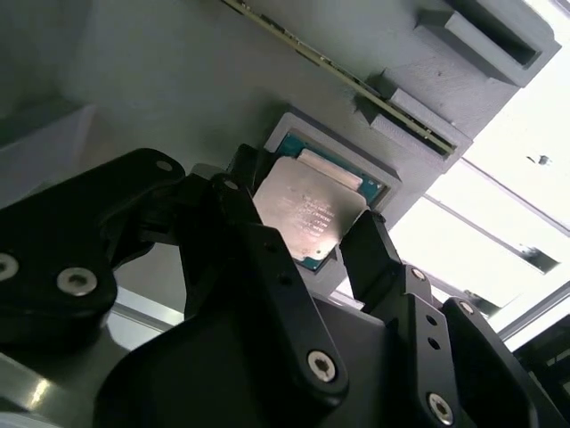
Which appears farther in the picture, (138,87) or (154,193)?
(138,87)

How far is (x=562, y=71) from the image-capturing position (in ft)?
0.462

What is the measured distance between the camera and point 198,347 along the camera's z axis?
2.50 inches

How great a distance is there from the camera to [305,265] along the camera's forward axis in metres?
0.169

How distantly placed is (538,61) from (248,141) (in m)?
0.105

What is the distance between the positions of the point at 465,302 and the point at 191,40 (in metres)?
0.134

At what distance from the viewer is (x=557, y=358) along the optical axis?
3.789 feet

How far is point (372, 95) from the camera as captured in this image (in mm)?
115

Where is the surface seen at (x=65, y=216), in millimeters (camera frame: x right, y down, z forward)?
(-45, 1, 71)

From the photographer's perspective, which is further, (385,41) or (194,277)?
(385,41)

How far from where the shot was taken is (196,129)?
14.8 cm

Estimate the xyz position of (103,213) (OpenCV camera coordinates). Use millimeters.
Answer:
(-39, 0, 77)

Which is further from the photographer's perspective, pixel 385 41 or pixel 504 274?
pixel 504 274

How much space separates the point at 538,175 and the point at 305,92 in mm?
118

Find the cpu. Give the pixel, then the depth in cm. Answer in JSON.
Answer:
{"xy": [303, 209], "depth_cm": 15.0}

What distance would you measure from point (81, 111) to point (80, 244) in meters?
0.097

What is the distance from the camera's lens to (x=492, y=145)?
0.515 feet

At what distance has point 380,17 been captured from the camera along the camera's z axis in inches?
4.94
